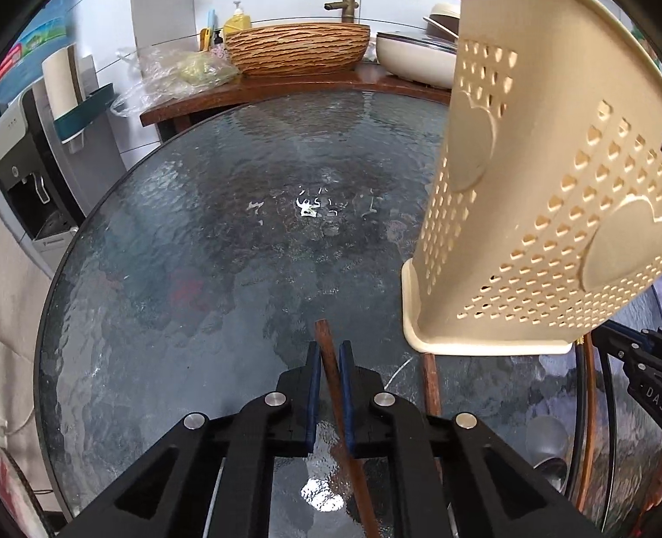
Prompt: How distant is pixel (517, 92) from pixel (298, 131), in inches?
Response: 12 inches.

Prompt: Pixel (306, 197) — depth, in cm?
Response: 21 centimetres.

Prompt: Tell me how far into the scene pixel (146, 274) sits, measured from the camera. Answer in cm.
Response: 16 centimetres.

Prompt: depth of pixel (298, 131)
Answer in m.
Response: 0.30 metres.

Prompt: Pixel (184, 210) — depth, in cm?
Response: 20 centimetres.

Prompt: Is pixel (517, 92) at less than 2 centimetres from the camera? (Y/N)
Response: N.

